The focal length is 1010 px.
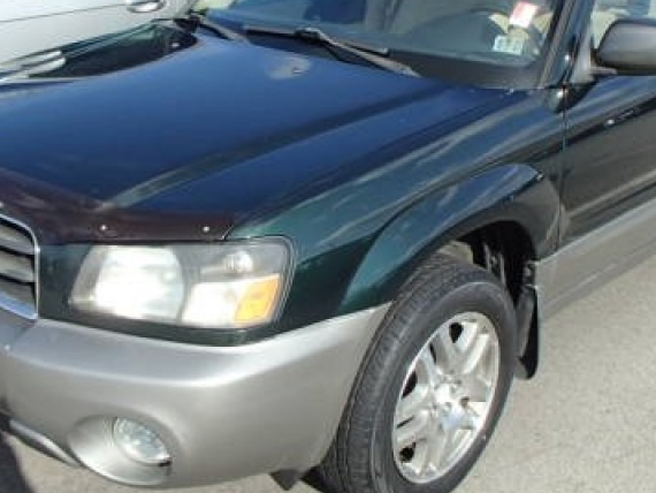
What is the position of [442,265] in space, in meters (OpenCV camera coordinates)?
(0.32, 0.05, 2.84)

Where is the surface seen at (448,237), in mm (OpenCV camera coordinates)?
(322, -24, 2718)

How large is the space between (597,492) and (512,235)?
0.82 metres

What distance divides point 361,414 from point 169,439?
0.52 metres

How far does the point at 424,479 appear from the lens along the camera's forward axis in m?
2.95

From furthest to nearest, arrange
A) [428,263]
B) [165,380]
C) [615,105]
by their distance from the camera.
[615,105], [428,263], [165,380]

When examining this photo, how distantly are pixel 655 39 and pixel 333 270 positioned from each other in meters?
1.36

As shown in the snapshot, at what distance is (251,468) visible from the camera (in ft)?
8.26

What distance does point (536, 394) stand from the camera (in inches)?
144

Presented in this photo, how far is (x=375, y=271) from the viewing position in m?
2.53

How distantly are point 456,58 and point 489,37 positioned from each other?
15 centimetres

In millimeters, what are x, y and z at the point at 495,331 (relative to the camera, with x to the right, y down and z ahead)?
(501, 252, 3053)

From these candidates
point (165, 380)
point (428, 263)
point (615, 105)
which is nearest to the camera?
point (165, 380)

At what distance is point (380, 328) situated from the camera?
265 centimetres

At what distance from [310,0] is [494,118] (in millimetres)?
1079

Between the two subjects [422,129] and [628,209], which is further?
[628,209]

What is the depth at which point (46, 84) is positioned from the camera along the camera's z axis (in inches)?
124

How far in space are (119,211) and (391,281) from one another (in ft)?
2.28

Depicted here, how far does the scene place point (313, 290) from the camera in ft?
7.95

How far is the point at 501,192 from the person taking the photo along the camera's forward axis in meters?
2.88

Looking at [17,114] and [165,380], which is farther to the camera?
[17,114]

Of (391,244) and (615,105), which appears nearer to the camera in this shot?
(391,244)

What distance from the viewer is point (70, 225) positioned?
94.9 inches
